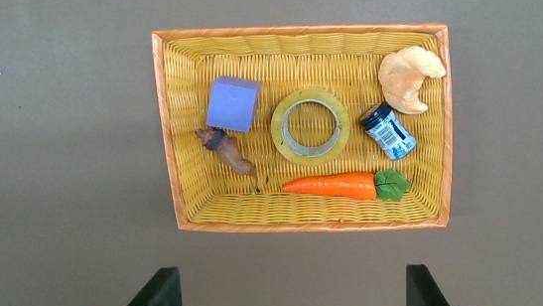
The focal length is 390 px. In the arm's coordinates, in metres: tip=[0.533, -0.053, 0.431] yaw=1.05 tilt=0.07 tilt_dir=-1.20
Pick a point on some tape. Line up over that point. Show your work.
Tape: pixel (310, 126)
Spot straight below the gripper: (322, 123)
Gap right in the picture ≈ -0.019 m
Gap up in the picture ≈ -0.005 m
Picture right, in the arm's axes = (cos(yaw), sin(yaw)) = (cos(1.05), sin(1.05)) = (0.498, 0.867)
Picture up, in the arm's axes = (-sin(yaw), cos(yaw)) = (-0.867, 0.498)
Move = gap right × picture right + gap up × picture up = -0.019 × (0.498, 0.867) + (-0.005) × (-0.867, 0.498) = (-0.005, -0.019) m
Target = tip + move = (0.533, -0.053) + (-0.005, -0.019) = (0.528, -0.072) m
Distance to move = √((-0.005)² + (-0.019)²) = 0.01965 m
Lined up already (within 0.02 m)? 0.01965 < 0.02, so yes
